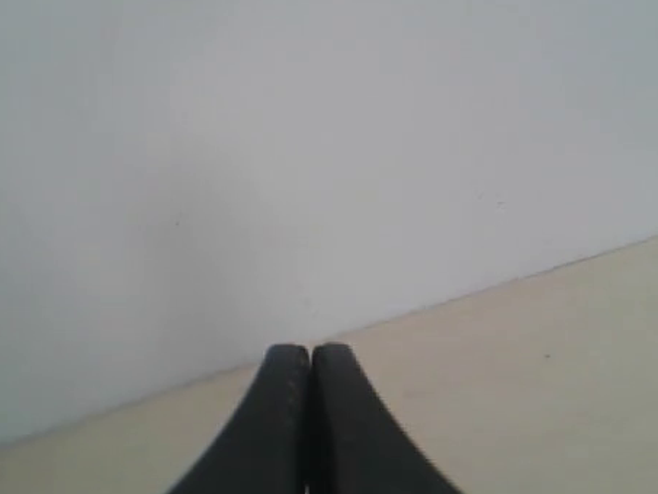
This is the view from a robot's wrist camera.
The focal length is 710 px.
Question: Tell me how far into the scene pixel x=58, y=196 sits, measured from the camera. [mm]
Answer: 670 millimetres

Question: Tell me how far into the scene pixel x=414, y=28 sits, measured from the camera. [mm]
Answer: 591 millimetres

Question: Tell me how far into the scene pixel x=159, y=269 sits, measured from the camera. [mm]
Answer: 697 millimetres

Question: Tell me how far into the scene pixel x=209, y=318 sits, measured from the camera. [mm]
Answer: 717 millimetres

Question: Tell me how far into the scene pixel x=344, y=308 sits, measured from the camera. [mm]
Answer: 706 millimetres

